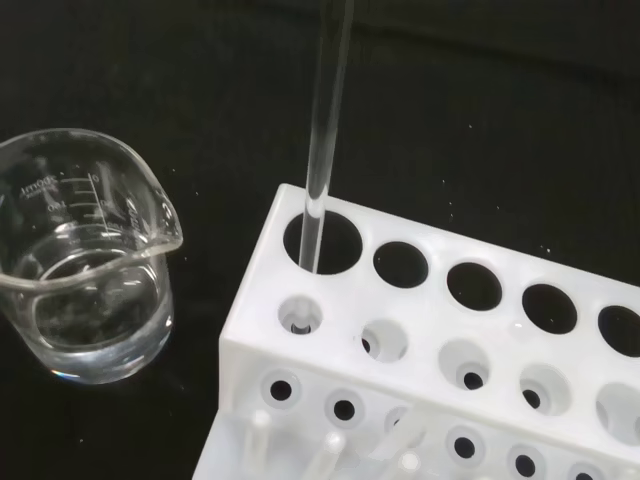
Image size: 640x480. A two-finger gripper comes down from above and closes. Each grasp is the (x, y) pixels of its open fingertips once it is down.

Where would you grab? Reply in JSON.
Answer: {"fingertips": [[274, 211], [350, 220]]}

